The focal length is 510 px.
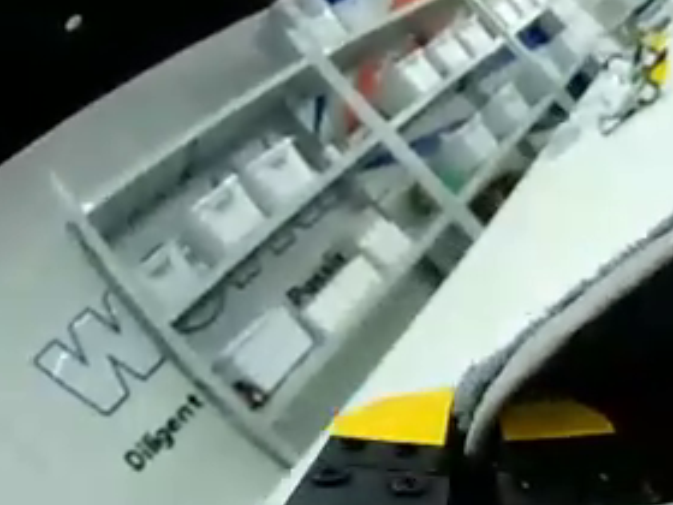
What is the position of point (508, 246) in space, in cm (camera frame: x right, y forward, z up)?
(35.2, 100.6, 0.8)

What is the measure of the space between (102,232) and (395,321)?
5.632 ft

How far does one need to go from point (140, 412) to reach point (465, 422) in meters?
2.666

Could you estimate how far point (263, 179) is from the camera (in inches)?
91.23

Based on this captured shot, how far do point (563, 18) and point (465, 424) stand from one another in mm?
5026

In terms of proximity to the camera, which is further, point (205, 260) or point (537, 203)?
point (205, 260)

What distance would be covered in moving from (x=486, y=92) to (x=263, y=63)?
1812mm

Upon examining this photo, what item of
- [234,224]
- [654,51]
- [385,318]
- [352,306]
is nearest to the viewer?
[654,51]

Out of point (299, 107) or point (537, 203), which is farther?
point (299, 107)

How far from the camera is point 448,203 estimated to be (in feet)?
8.599

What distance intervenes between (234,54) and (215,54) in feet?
0.477

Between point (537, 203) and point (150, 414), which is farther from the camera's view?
point (150, 414)

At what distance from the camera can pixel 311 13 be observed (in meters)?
2.798

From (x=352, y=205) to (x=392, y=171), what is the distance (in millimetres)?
417

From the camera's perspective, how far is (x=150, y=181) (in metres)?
2.334

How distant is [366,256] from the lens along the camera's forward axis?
2.736 meters

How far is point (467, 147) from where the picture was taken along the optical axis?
9.908 ft

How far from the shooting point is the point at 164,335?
1984mm

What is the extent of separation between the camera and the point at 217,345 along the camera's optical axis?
2.657 meters

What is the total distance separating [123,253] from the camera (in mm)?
2584

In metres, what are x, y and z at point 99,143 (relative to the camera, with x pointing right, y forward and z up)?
(-1.458, 2.785, 0.569)

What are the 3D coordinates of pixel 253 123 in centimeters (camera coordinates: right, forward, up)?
(-50.0, 287.7, 72.3)

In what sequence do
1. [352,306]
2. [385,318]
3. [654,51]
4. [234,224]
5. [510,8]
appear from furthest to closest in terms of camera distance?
[510,8]
[385,318]
[352,306]
[234,224]
[654,51]
